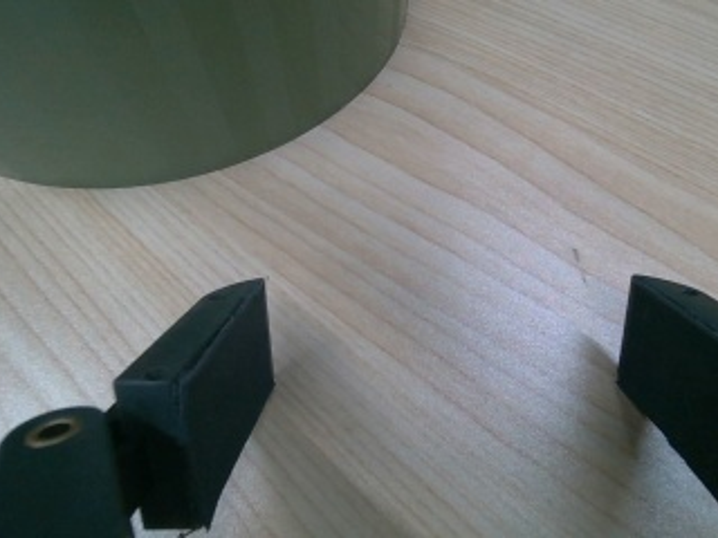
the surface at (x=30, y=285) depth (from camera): 5 inches.
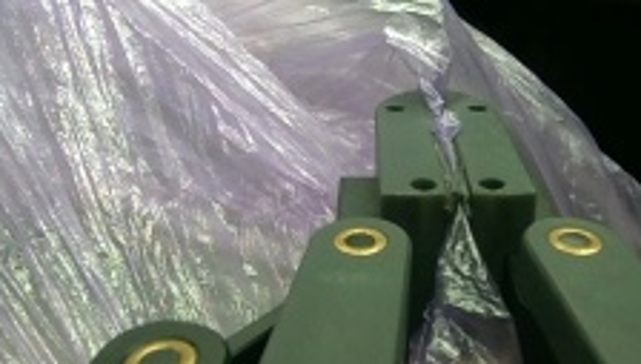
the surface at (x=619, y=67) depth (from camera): 45 inches.
